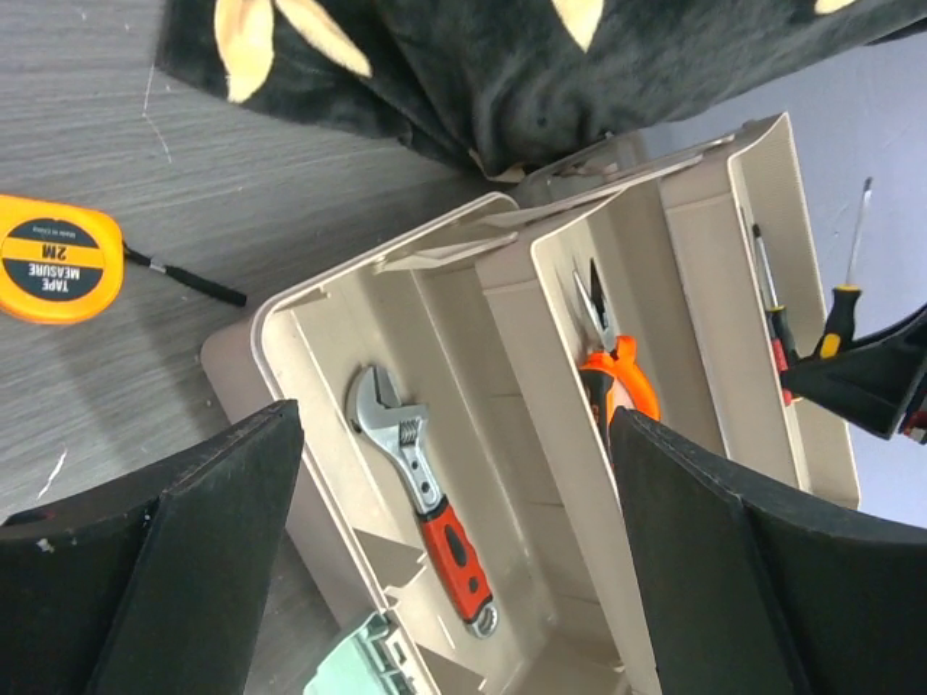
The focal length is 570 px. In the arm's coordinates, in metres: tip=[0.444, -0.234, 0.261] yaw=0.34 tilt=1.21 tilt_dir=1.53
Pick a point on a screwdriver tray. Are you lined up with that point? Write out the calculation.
Screwdriver tray: pixel (465, 304)
Going straight down, the gripper lands at: (154, 427)
Error right in the picture ≈ 0.202 m
Error up in the picture ≈ 0.101 m
Picture right, in the arm's axes = (cos(yaw), sin(yaw)) = (cos(0.34), sin(0.34)) = (0.943, 0.333)
Picture up, in the arm's axes = (-sin(yaw), cos(yaw)) = (-0.333, 0.943)
Move = error right * picture right + error up * picture up = 0.202 * (0.943, 0.333) + 0.101 * (-0.333, 0.943) = (0.157, 0.163) m
New position = tip + move = (0.444, -0.234) + (0.157, 0.163) = (0.601, -0.071) m
Distance to move = sqrt(0.157^2 + 0.163^2) = 0.226 m
Lined up (within 0.02 m)? 0.226 >= 0.02, so no
